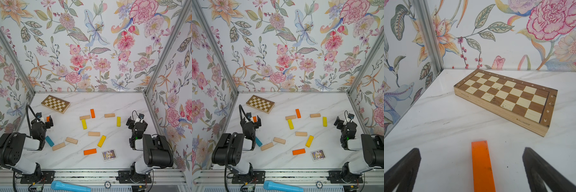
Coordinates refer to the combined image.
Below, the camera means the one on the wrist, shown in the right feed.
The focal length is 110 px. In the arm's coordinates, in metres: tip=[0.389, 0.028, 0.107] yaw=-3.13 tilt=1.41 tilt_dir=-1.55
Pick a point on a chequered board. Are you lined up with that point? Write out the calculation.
Chequered board: pixel (504, 96)
Where the gripper would land if lowered vertically: (477, 187)
Error right in the image ≈ 0.074 m
Error up in the image ≈ 0.156 m
Image right, in the arm's axes = (cos(yaw), sin(yaw)) = (cos(-3.13), sin(-3.13)) = (-1.000, -0.012)
Image up, in the arm's axes = (-sin(yaw), cos(yaw)) = (0.012, -1.000)
Move = error right · image right + error up · image up = 0.074 · (-1.000, -0.012) + 0.156 · (0.012, -1.000) = (-0.072, -0.157) m
Target = tip + move = (0.389, 0.028) + (-0.072, -0.157) = (0.317, -0.129) m
Distance to move = √((-0.072)² + (-0.157)²) = 0.173 m
Lined up (within 0.02 m)? 0.173 ≥ 0.02, so no
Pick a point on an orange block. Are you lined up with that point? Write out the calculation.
Orange block: pixel (481, 165)
Where the gripper would land if lowered vertically: (477, 187)
Error right in the image ≈ 0.007 m
Error up in the image ≈ 0.024 m
Image right, in the arm's axes = (cos(yaw), sin(yaw)) = (cos(-3.13), sin(-3.13)) = (-1.000, -0.012)
Image up, in the arm's axes = (-sin(yaw), cos(yaw)) = (0.012, -1.000)
Move = error right · image right + error up · image up = 0.007 · (-1.000, -0.012) + 0.024 · (0.012, -1.000) = (-0.007, -0.024) m
Target = tip + move = (0.389, 0.028) + (-0.007, -0.024) = (0.382, 0.004) m
Distance to move = √((-0.007)² + (-0.024)²) = 0.025 m
Lined up (within 0.02 m)? 0.025 ≥ 0.02, so no
